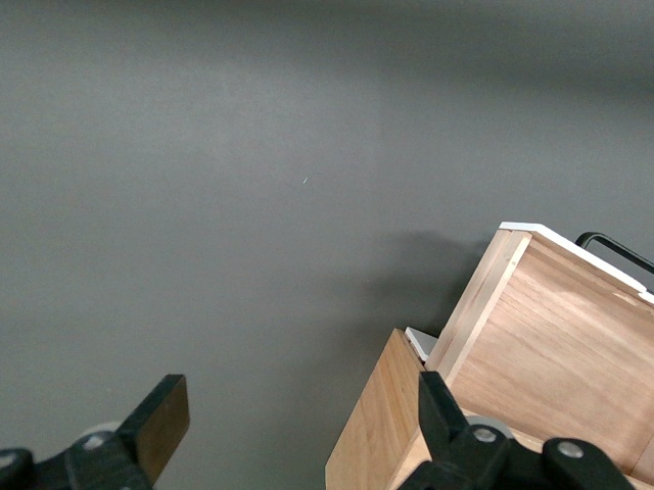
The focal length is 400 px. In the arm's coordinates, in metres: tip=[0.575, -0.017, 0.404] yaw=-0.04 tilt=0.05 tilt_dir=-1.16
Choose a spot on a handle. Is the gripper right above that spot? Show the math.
Handle: pixel (587, 237)
Going straight down, the gripper lands at: (316, 253)
Gap right in the picture ≈ 0.308 m
Gap up in the picture ≈ 0.032 m
Picture right, in the arm's axes = (cos(yaw), sin(yaw)) = (cos(-0.04), sin(-0.04)) = (0.999, -0.040)
Picture up, in the arm's axes = (-sin(yaw), cos(yaw)) = (0.040, 0.999)
Move = gap right * picture right + gap up * picture up = 0.308 * (0.999, -0.040) + 0.032 * (0.040, 0.999) = (0.309, 0.020) m
Goal = tip + move = (0.575, -0.017) + (0.309, 0.020) = (0.884, 0.003) m
Distance to move = sqrt(0.309^2 + 0.020^2) = 0.310 m
Lined up (within 0.02 m)? 0.310 >= 0.02, so no
